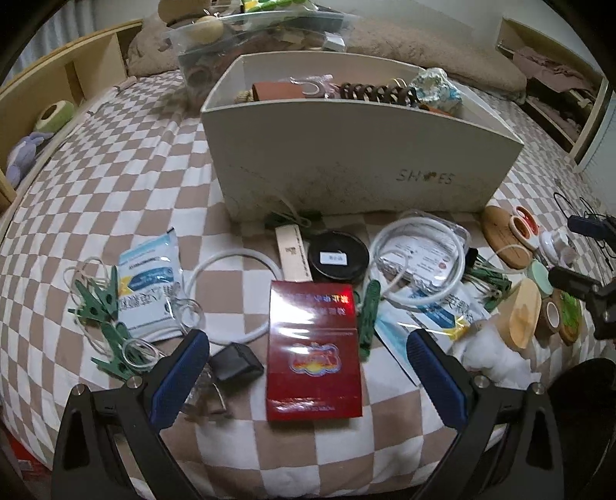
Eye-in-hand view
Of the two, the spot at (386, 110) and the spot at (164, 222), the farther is the spot at (164, 222).
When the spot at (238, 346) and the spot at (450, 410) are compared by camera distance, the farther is the spot at (238, 346).
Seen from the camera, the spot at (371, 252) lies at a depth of 19.0cm.
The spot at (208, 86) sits 32.4cm from the camera.
